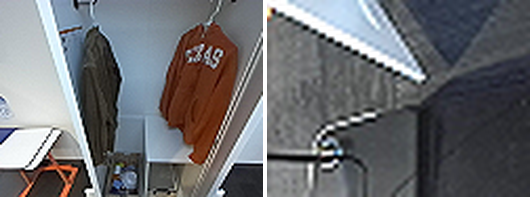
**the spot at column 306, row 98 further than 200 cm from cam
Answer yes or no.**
No.

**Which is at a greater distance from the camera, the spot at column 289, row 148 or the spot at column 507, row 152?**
The spot at column 289, row 148.

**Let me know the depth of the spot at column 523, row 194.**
Roughly 49.0 cm.

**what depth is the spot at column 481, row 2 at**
Roughly 88.3 cm.

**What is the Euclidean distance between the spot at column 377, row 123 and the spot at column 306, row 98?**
Roughly 54.2 cm.

